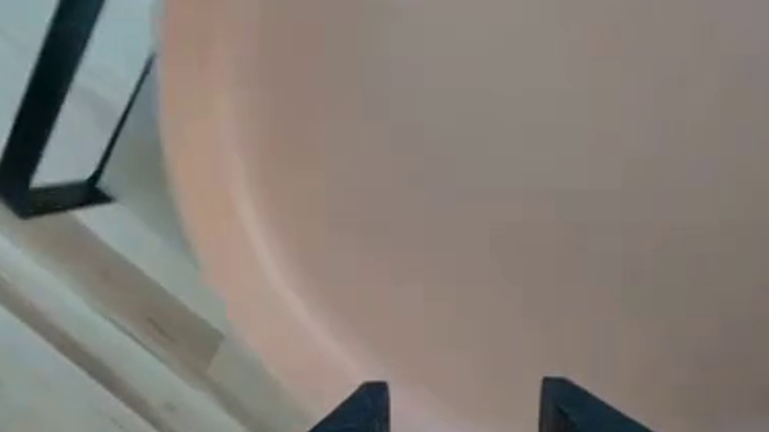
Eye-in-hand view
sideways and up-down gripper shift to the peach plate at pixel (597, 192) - Right: 3.6 cm; up: 2.3 cm.
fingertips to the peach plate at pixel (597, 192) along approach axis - 6.2 cm.
